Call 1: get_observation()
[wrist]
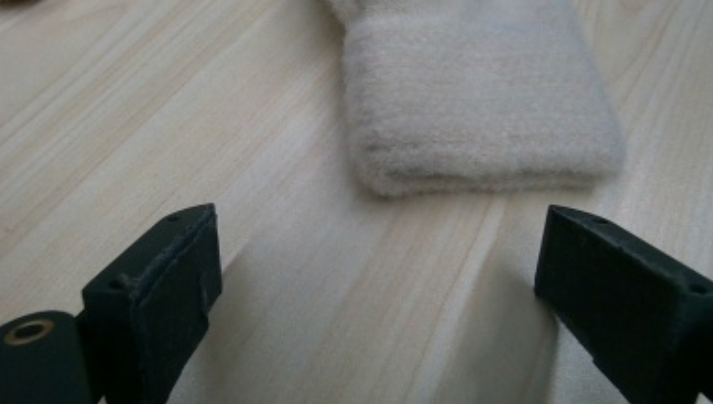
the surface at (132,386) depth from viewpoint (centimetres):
6.1
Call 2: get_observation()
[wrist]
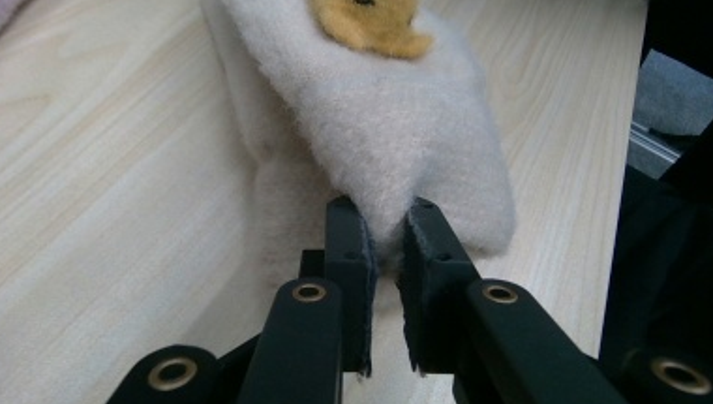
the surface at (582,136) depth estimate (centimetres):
21.9
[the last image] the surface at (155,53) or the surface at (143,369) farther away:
surface at (155,53)
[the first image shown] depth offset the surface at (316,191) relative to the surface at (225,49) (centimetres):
-2.6
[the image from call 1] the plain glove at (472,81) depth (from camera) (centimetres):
11.0
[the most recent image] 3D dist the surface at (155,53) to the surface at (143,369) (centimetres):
16.8
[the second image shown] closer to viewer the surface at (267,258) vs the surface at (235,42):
surface at (267,258)
